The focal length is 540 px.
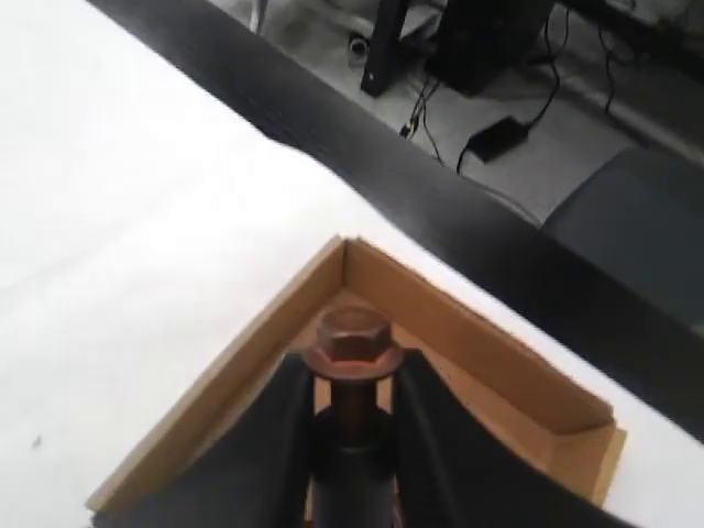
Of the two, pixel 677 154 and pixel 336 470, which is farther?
pixel 677 154

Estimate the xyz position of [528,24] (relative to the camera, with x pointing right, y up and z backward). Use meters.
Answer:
(0.486, 0.599, -1.515)

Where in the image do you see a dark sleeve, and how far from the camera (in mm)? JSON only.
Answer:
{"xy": [352, 473], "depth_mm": 110}

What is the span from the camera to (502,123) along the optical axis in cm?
140.5

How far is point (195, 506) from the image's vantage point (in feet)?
0.210

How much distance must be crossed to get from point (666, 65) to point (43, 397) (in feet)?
6.167

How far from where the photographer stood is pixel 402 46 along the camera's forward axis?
1.435m

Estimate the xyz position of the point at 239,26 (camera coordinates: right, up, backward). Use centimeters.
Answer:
(-8.5, 16.0, -40.8)

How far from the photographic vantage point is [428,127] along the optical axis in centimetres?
136.5

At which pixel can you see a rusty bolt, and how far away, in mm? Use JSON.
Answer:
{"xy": [349, 340], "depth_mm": 109}

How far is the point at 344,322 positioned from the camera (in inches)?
4.41

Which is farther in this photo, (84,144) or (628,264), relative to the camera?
(628,264)

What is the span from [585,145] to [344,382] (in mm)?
1478

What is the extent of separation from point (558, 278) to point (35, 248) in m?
0.288

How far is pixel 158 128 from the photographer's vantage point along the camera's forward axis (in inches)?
13.24

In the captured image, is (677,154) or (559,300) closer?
(559,300)

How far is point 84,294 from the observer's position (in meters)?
0.267

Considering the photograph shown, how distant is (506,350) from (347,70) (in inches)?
50.46

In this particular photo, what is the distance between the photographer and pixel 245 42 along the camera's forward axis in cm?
39.9
